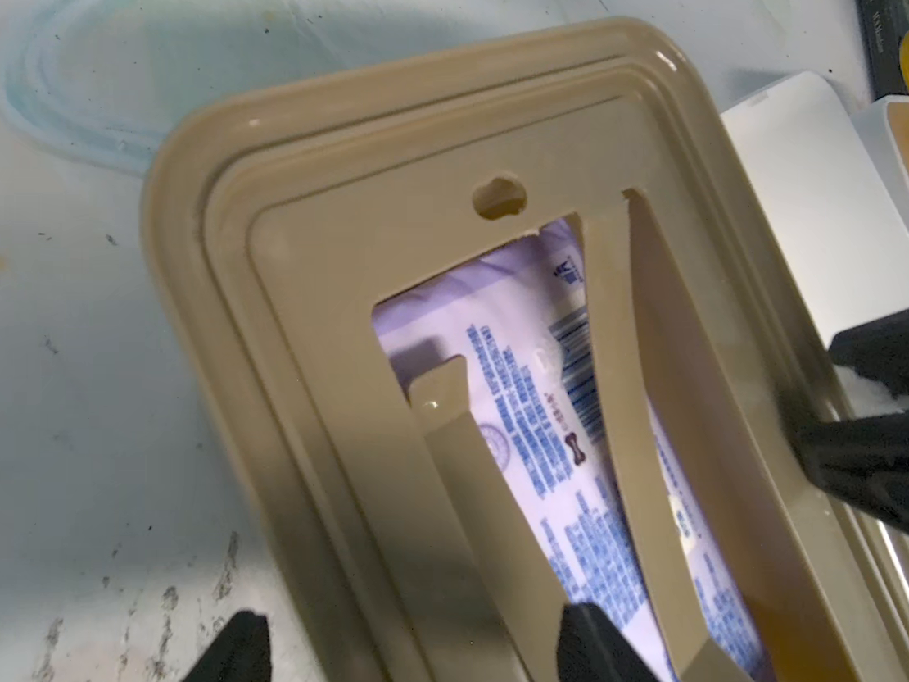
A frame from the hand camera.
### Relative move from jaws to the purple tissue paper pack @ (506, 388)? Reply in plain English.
The fingertips will meet the purple tissue paper pack @ (506, 388) after a gripper-frame move of 21 millimeters to the right, 15 millimeters up and 42 millimeters forward.

